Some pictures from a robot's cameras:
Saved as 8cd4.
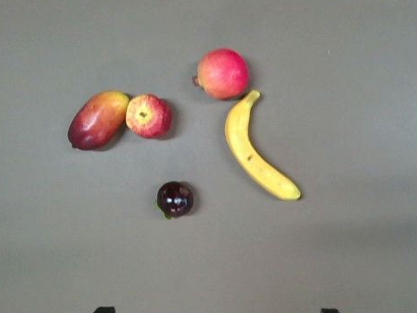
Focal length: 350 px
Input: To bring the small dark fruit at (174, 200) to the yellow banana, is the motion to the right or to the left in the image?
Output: right
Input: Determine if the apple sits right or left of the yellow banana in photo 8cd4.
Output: left
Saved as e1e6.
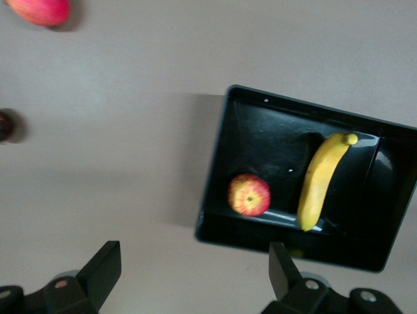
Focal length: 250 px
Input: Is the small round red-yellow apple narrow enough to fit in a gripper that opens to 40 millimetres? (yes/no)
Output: No.
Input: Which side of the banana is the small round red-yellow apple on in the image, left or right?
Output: left
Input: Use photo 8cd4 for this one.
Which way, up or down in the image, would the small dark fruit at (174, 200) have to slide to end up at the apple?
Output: up
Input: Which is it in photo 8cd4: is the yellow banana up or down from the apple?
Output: down
